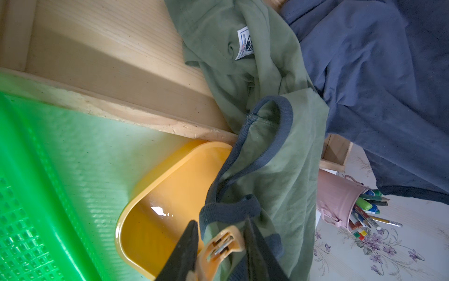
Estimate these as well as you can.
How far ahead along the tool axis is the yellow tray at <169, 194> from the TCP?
0.113 m
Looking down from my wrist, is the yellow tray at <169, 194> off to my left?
Yes
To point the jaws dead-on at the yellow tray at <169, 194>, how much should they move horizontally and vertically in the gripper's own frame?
Left: 0.079 m and down: 0.088 m
